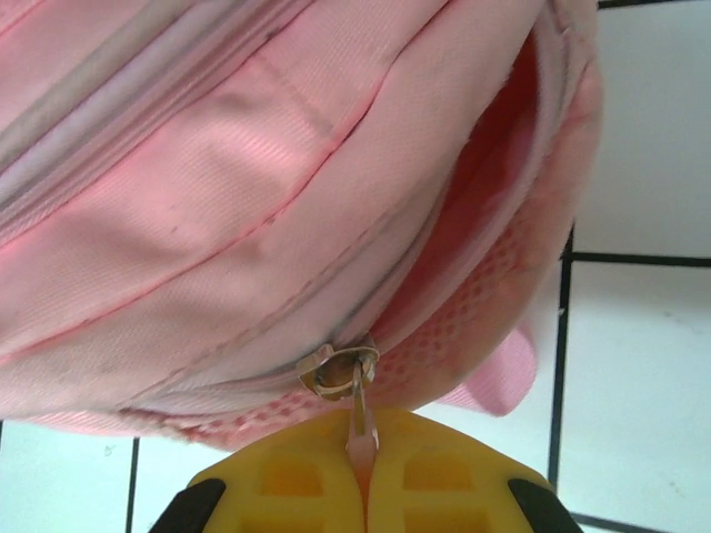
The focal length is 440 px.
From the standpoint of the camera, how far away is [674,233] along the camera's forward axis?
0.162 metres

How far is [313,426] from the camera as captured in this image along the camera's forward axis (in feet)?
0.264

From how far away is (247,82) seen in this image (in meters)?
0.082

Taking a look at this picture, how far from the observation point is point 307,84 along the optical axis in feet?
0.268

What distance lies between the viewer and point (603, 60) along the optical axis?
171 millimetres

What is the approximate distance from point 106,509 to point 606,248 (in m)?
0.274

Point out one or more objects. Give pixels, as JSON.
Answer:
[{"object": "metal slider", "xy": [333, 372]}]

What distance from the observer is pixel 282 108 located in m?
0.081

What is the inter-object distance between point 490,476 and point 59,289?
8.1 cm

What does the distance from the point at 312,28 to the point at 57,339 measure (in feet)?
0.246

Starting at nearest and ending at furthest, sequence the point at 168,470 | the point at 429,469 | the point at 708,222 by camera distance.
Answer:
1. the point at 429,469
2. the point at 708,222
3. the point at 168,470

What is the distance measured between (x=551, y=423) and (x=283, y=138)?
15.2 cm

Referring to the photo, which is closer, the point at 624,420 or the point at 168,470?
the point at 624,420

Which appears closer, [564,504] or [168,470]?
[564,504]

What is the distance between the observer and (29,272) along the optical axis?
8.0 centimetres

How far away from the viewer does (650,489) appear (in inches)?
6.28

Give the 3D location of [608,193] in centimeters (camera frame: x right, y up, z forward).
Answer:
(9.8, 3.0, 16.9)

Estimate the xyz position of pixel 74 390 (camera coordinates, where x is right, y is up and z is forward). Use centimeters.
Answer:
(-5.3, -2.2, 8.1)
